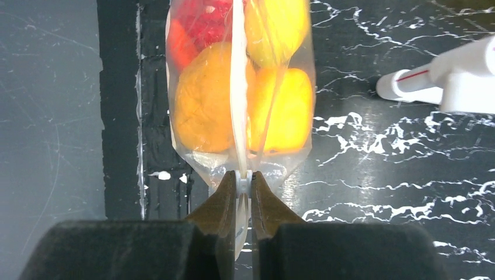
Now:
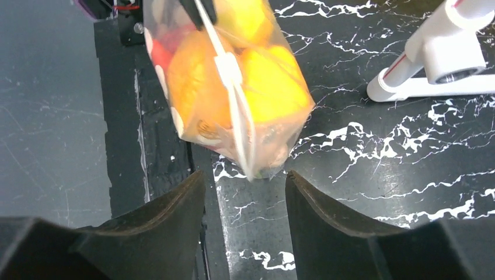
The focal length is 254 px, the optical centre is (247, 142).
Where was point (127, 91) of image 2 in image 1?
[127, 27]
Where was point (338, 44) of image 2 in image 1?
[364, 25]
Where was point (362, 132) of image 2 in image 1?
[359, 124]
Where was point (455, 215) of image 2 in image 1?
[414, 213]
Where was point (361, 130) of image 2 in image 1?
[359, 122]
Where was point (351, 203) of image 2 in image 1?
[330, 187]
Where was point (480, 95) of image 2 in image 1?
[478, 113]
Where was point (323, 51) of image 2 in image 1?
[346, 29]
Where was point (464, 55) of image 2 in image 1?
[483, 100]
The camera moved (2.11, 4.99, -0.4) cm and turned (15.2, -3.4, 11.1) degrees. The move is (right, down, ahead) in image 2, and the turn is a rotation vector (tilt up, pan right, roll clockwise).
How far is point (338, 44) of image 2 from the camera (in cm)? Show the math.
Match in image 1: (364, 25)
Lens distortion: small
Corrected for the turn = (364, 25) rotated by (-15.2, 3.4, -11.1) degrees = (354, 77)
Parallax in y = 77 - 44 = 33 px
Pixels from centre = 77 - 142 = -65 px
Depth = (focal length * move down - pixels from centre * move ahead) / parallax = (254 * 4.99 - (-65) * (-0.4)) / 33 = (1267.46 - 26) / 33 = 1241.46 / 33 = 37.6 cm
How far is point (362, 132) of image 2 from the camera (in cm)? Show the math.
Match in image 1: (359, 124)
Lens distortion: small
Corrected for the turn = (359, 124) rotated by (-15.2, 3.4, -11.1) degrees = (379, 168)
Parallax in y = 168 - 132 = 36 px
Pixels from centre = 168 - 142 = 26 px
Depth = (focal length * move down - pixels from centre * move ahead) / parallax = (254 * 4.99 - 26 * (-0.4)) / 36 = (1267.46 - (-10.4)) / 36 = 1277.86 / 36 = 35.5 cm
